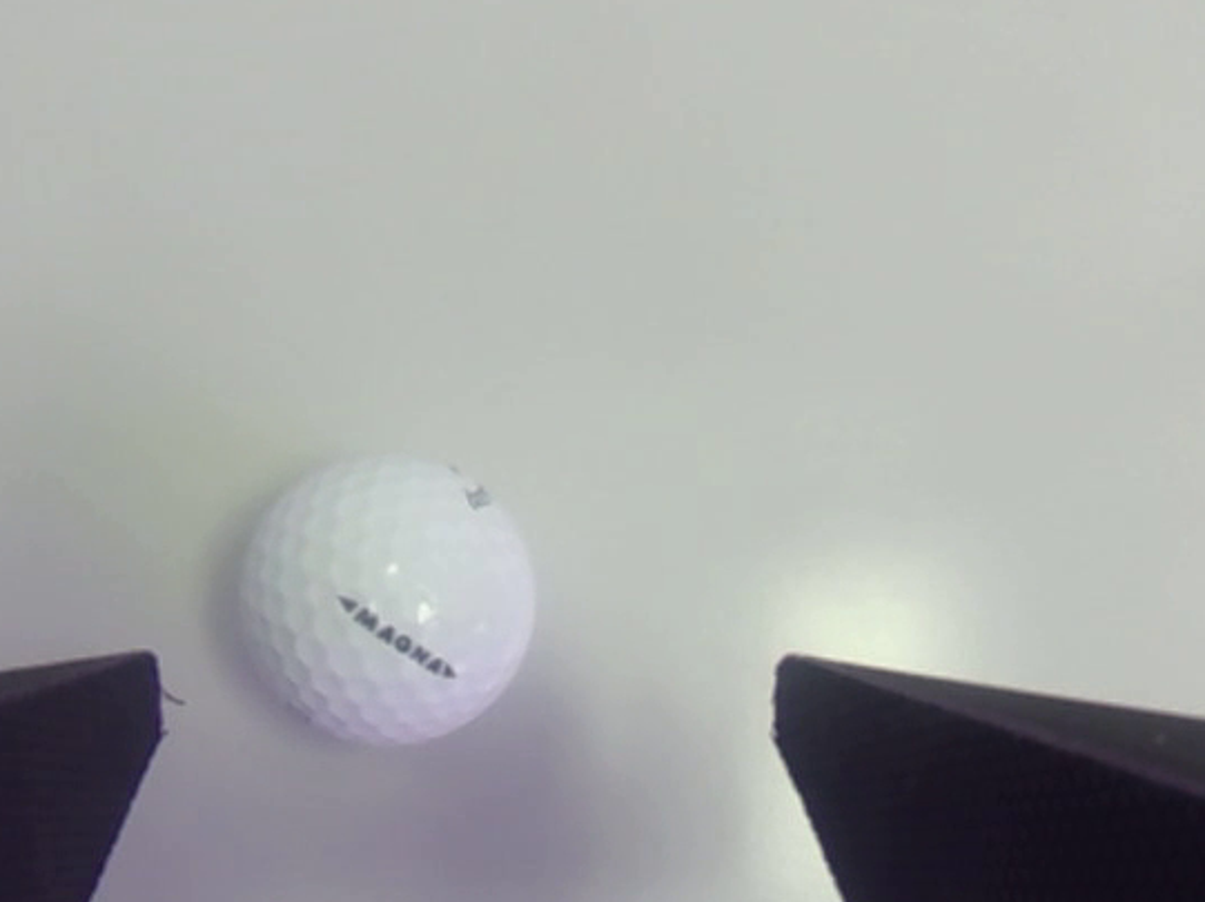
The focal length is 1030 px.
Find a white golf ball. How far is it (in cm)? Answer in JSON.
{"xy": [386, 564], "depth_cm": 13.4}
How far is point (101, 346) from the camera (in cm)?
18.5
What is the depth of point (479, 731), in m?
0.166
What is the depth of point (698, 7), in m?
0.203
